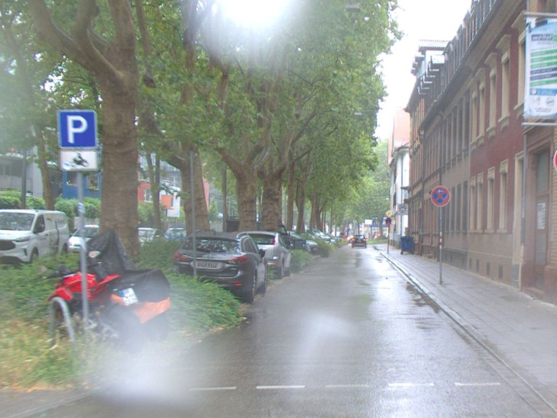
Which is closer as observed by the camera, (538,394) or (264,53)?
(538,394)

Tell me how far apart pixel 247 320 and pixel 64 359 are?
6794 millimetres

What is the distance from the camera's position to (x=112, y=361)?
1082cm

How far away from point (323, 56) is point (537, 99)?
19643mm

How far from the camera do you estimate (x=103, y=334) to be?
38.1 ft

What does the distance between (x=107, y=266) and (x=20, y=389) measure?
1.88m

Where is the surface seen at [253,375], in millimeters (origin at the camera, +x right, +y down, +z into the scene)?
(-284, 1833, 10363)

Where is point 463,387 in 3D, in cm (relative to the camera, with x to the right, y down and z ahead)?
(198, 183, 942)

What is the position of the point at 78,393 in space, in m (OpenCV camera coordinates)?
(-2.08, 1.85, 9.61)

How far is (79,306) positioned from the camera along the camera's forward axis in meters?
10.8

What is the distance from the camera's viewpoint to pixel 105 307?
39.8ft

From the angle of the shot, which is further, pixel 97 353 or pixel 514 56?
pixel 514 56

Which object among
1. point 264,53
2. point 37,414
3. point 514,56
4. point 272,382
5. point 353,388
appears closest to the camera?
point 37,414

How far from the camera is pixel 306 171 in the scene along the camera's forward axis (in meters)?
72.0

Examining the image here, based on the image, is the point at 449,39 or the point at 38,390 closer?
the point at 38,390

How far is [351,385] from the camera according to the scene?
975 cm

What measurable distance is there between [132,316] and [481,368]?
14.6 feet

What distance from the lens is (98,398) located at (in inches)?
373

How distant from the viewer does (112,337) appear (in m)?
11.2

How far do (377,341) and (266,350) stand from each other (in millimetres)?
1734

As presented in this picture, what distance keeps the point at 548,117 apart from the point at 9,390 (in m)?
12.5

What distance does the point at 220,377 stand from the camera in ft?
34.0

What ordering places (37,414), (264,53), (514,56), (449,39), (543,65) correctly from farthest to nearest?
(264,53)
(514,56)
(543,65)
(449,39)
(37,414)
